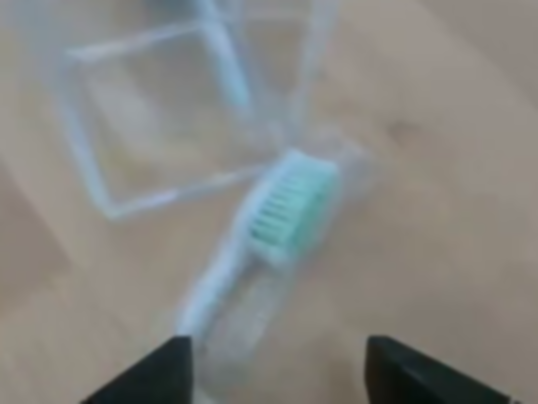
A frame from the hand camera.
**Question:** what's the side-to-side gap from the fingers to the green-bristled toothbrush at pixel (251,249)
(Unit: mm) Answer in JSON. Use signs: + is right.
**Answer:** {"right_mm": -5}

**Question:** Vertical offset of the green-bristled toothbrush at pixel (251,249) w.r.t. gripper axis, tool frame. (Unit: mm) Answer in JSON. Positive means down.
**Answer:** {"down_mm": -13}

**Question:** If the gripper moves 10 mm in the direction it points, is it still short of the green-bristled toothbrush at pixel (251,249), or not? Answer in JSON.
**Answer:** {"estimate": true}

